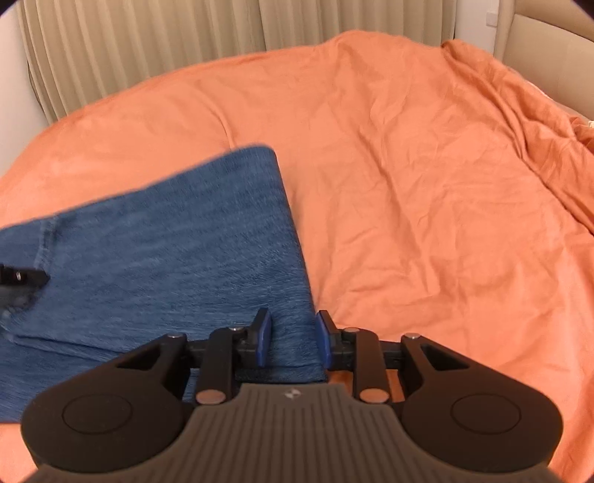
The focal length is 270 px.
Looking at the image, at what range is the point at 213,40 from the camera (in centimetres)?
102.3

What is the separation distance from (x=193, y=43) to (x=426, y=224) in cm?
141.2

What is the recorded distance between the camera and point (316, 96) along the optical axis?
43.1 cm

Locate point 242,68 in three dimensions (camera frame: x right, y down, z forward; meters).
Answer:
(-0.128, -0.491, 0.610)

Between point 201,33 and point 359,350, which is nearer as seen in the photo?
point 359,350

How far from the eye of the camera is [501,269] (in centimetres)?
19.2

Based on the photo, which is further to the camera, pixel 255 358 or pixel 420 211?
pixel 420 211

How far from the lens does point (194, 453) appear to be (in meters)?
0.038

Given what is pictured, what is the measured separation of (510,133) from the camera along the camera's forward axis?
0.302m

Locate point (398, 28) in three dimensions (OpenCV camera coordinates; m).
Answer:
(0.585, -1.234, 1.059)

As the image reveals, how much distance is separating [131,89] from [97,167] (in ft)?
1.753

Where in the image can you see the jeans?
[186,242]

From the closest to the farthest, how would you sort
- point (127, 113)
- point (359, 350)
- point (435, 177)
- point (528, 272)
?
point (359, 350)
point (528, 272)
point (435, 177)
point (127, 113)

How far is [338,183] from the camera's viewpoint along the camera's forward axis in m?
0.287

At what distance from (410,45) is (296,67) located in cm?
31.3

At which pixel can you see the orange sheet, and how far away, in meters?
(408, 186), 0.266 meters

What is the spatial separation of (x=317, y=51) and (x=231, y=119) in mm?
400

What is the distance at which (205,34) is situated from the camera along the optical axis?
0.993 m

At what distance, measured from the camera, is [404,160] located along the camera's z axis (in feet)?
0.965
